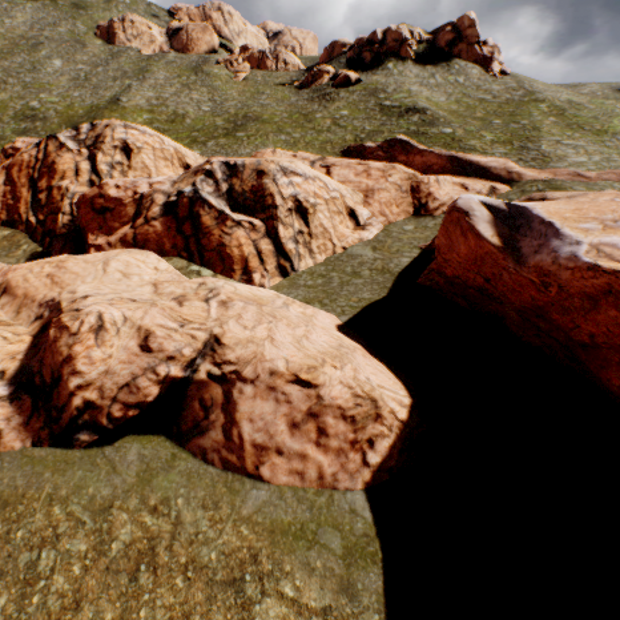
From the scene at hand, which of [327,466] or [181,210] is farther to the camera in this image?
[181,210]

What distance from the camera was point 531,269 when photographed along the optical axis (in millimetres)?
15989

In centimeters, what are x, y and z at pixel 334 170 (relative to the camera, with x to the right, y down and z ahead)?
(189, -1137, 3437)

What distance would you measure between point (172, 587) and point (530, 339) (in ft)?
53.2

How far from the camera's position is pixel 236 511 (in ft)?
44.2

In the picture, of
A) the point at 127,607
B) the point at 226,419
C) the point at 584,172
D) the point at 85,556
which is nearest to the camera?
the point at 127,607

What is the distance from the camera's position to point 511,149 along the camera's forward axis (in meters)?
41.0

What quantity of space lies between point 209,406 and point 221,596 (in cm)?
577

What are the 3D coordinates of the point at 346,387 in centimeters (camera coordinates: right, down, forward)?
(121, 267, 1510)

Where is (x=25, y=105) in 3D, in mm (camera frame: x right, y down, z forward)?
(-41015, -29444, 56922)

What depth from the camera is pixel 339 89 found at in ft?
200

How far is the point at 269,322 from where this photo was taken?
17.6 metres

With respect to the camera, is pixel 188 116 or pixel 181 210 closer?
pixel 181 210

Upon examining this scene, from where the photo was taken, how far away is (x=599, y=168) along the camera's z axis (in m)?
35.1

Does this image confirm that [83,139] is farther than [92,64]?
No

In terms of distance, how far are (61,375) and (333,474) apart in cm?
1029

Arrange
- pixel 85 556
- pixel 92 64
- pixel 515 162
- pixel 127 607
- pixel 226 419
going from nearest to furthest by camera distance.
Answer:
pixel 127 607
pixel 85 556
pixel 226 419
pixel 515 162
pixel 92 64

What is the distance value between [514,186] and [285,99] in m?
42.1

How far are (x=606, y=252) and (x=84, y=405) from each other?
1808 cm

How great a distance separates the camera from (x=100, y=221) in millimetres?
26434

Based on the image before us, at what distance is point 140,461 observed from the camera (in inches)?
578

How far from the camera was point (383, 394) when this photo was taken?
14953 millimetres

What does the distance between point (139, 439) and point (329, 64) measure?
249ft
